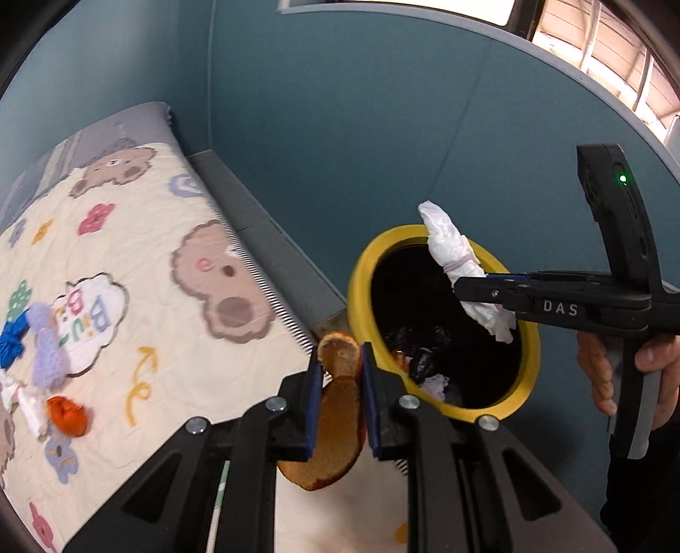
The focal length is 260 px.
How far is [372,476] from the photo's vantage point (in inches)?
6.80

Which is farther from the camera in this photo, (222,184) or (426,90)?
(222,184)

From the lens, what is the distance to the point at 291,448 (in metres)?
0.06

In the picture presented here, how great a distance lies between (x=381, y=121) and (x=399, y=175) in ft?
0.41

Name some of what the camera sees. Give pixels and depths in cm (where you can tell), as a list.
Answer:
- bear-print quilt (161,238): 29.1 cm
- blue partition wall (340,127): 56.0 cm
- orange crumpled ball (68,414)
- wad (446,242): 19.6 cm
- blue scrap (9,340)
- bin (354,293): 26.0 cm

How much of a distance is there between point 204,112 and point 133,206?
136.8 centimetres

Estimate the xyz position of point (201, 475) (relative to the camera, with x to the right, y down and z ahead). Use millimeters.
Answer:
(-36, 48, 47)

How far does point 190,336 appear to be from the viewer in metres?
0.23

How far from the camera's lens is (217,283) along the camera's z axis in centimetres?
27.0

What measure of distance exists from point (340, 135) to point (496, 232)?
0.43 meters

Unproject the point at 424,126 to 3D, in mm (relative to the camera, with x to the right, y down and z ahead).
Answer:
(157, -304, 401)

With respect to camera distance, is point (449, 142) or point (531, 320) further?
point (449, 142)

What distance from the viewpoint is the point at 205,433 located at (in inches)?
2.37

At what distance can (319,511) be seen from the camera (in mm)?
152

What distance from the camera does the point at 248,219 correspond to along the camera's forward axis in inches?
42.09

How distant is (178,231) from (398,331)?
1.343ft

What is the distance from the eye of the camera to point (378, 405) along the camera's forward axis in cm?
7.8
